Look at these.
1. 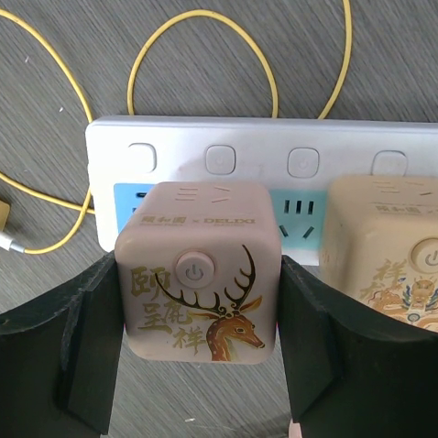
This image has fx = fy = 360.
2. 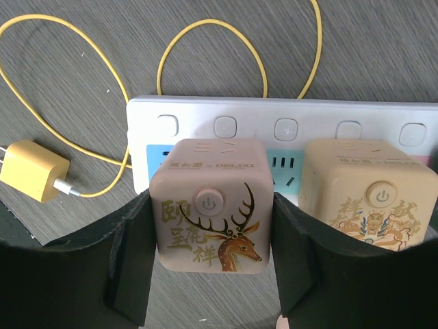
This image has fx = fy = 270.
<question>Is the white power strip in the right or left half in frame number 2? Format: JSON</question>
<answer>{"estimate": "right"}</answer>
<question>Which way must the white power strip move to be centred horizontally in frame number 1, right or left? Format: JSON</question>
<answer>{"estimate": "left"}</answer>
